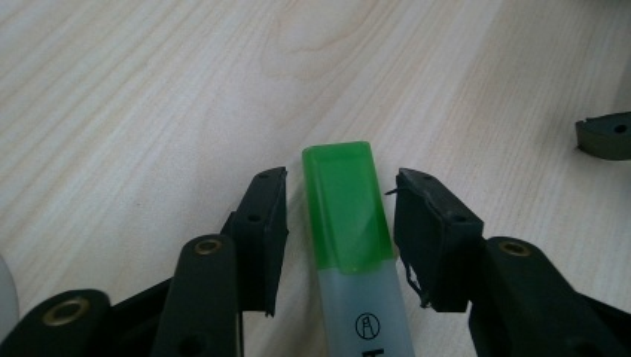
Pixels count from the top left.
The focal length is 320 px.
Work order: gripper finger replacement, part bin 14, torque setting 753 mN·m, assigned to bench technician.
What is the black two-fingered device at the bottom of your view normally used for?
Gripping and picking up objects.
How far is the green-capped highlighter @ column 350, row 223 from me, looking through this camera? Tell me briefly.
Approximately 9.9 centimeters.
i need the depth for the surface at column 549, row 146
Answer in a sentence.
The camera is 12.9 centimeters from the surface at column 549, row 146.
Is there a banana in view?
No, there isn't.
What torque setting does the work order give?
The work order gives a torque setting of 753 mN·m.
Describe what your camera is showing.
A black two-fingered gripper is positioned around an object with a green top and a pale, translucent lower part, on a light wood-grain surface.
Which is the closer of the two, the surface at column 481, row 161 or the surface at column 313, row 336? Answer in a sentence.
The surface at column 313, row 336 sits closer.
